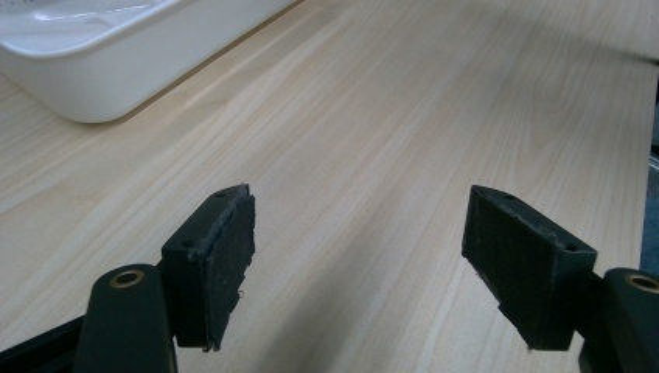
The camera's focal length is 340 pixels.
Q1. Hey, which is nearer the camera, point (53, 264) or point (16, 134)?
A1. point (53, 264)

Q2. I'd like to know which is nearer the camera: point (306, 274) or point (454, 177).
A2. point (306, 274)

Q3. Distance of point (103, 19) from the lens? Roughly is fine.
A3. roughly 21 centimeters

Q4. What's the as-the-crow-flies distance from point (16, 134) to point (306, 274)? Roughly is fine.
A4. roughly 16 centimeters

